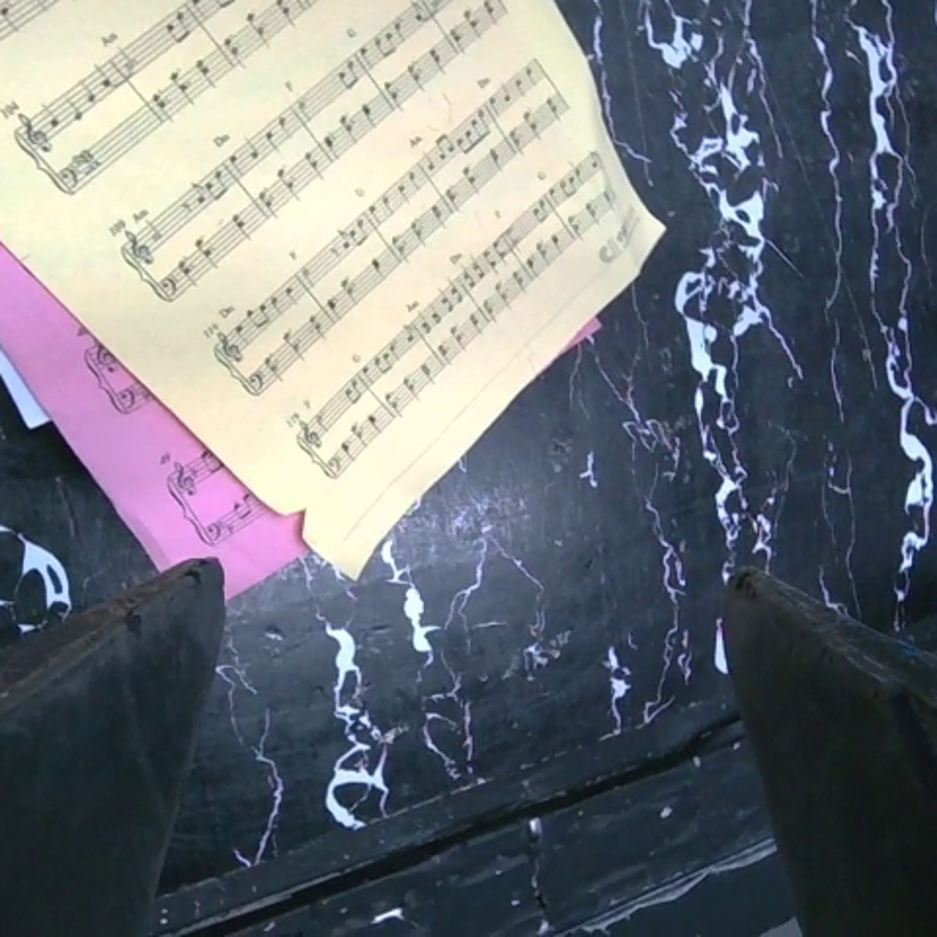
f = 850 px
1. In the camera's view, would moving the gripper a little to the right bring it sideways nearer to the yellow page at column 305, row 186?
No
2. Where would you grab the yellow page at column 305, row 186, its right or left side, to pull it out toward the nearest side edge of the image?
Left
